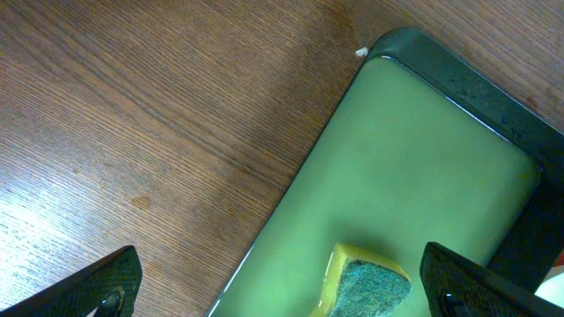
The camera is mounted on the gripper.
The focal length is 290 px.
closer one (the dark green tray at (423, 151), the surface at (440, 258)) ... The surface at (440, 258).
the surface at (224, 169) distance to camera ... 21.4 cm.
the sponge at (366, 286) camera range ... 19.8 cm.
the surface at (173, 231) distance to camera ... 21.4 cm.
